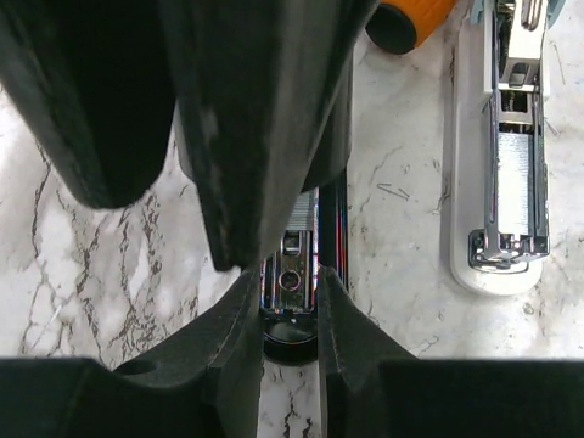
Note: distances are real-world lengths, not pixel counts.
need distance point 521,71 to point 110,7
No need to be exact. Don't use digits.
Fourteen centimetres

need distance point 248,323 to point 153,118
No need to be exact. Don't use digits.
Five centimetres

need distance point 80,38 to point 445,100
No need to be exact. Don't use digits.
Sixteen centimetres

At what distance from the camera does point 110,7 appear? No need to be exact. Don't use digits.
Five centimetres

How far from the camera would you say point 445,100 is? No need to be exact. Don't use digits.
Eighteen centimetres

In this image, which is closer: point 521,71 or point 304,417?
Point 304,417

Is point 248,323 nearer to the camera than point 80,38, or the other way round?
Point 80,38

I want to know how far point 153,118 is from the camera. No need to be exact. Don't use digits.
Six centimetres

